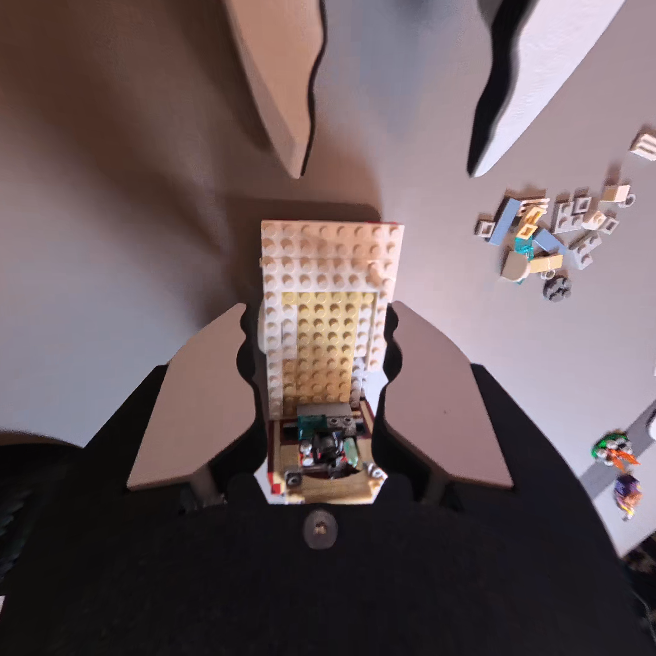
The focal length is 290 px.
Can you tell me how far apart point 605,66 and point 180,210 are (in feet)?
0.687

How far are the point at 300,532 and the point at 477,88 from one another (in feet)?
0.595

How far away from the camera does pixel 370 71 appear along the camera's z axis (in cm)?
12.4

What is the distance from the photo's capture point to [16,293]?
0.457 feet

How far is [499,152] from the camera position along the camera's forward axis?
10.2 cm

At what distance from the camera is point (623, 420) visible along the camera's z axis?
26.5 cm

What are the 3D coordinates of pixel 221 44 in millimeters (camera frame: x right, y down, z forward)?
(-42, -111, 112)

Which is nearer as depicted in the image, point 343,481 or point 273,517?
point 273,517

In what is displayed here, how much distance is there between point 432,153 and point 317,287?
0.282 feet

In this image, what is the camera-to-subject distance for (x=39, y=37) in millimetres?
103

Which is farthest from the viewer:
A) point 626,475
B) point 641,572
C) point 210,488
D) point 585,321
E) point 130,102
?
point 641,572

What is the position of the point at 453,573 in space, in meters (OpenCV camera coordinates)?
(0.019, 0.037, 0.046)

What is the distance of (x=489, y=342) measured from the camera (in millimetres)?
202

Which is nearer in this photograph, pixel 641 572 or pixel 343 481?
pixel 343 481

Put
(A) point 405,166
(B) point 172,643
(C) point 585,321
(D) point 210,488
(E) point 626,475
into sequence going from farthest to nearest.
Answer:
(E) point 626,475 → (C) point 585,321 → (A) point 405,166 → (D) point 210,488 → (B) point 172,643

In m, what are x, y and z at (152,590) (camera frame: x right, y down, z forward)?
(-0.026, 0.038, 0.043)

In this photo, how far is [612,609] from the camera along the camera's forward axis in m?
0.046

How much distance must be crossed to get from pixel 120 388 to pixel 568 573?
203mm

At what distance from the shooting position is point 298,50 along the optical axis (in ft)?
0.245

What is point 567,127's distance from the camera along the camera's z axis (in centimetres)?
14.8

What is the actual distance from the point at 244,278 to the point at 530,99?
131 millimetres

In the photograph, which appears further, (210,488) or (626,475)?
(626,475)

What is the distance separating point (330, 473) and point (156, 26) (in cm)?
20.2
